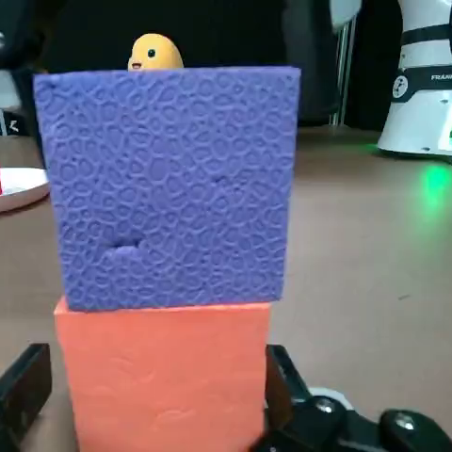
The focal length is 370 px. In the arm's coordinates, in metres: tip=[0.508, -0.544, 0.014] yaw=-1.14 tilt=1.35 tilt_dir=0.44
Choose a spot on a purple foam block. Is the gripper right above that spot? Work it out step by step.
Purple foam block: pixel (173, 184)
Going straight down, the gripper lands at: (162, 381)
Error right in the picture ≈ 0.012 m
Error up in the picture ≈ -0.042 m, after correcting for the viewing angle (in raw pixels, the point is above the landing spot)
Picture right, in the arm's axes = (cos(yaw), sin(yaw)) = (cos(-1.14), sin(-1.14)) = (0.418, -0.909)
Picture up, in the arm's axes = (-sin(yaw), cos(yaw)) = (0.909, 0.418)
Move = error right * picture right + error up * picture up = 0.012 * (0.418, -0.909) + (-0.042) * (0.909, 0.418) = (-0.033, -0.028) m
New position = tip + move = (0.508, -0.544) + (-0.033, -0.028) = (0.475, -0.572) m
Length of the move = sqrt((-0.033)^2 + (-0.028)^2) = 0.043 m
Lined up (within 0.02 m)? 0.043 >= 0.02, so no
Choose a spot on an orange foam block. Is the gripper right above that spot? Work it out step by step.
Orange foam block: pixel (164, 377)
Going straight down, the gripper lands at: (162, 381)
Error right in the picture ≈ 0.005 m
Error up in the picture ≈ -0.042 m
Picture right, in the arm's axes = (cos(yaw), sin(yaw)) = (cos(-1.14), sin(-1.14)) = (0.418, -0.909)
Picture up, in the arm's axes = (-sin(yaw), cos(yaw)) = (0.909, 0.418)
Move = error right * picture right + error up * picture up = 0.005 * (0.418, -0.909) + (-0.042) * (0.909, 0.418) = (-0.036, -0.022) m
New position = tip + move = (0.508, -0.544) + (-0.036, -0.022) = (0.472, -0.566) m
Length of the move = sqrt((-0.036)^2 + (-0.022)^2) = 0.042 m
Lined up (within 0.02 m)? 0.042 >= 0.02, so no
